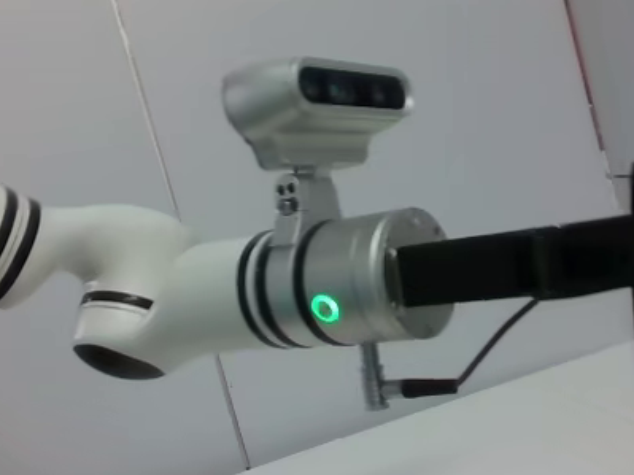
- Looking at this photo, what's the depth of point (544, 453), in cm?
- approx. 67.9 centimetres
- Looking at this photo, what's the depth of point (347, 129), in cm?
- approx. 45.4 centimetres
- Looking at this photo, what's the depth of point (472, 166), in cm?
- approx. 88.4 centimetres
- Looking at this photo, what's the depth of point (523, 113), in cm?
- approx. 89.3 centimetres
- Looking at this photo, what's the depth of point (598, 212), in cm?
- approx. 91.0 centimetres
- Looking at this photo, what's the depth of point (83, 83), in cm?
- approx. 81.4 centimetres
